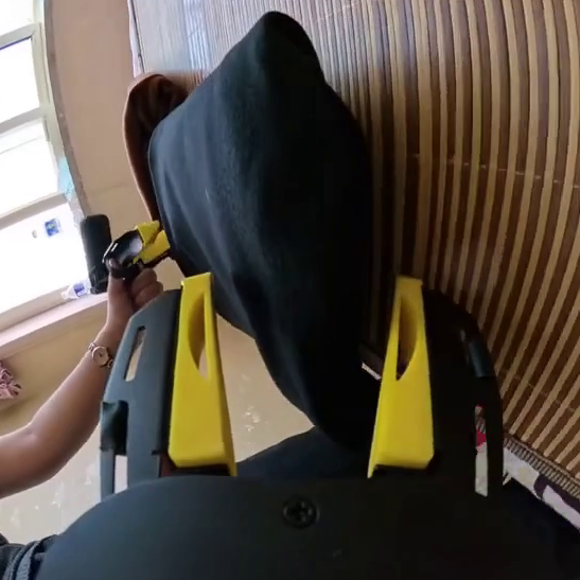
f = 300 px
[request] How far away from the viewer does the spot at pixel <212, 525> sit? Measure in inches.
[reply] 1.7 inches
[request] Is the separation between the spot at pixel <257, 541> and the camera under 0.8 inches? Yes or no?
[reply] no
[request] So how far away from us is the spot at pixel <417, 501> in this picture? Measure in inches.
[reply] 1.8 inches
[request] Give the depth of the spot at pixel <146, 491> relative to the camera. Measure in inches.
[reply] 1.9 inches
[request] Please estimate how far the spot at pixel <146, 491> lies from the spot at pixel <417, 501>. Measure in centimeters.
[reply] 5.2 centimeters
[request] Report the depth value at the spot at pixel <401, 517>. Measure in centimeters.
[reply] 4.3 centimeters
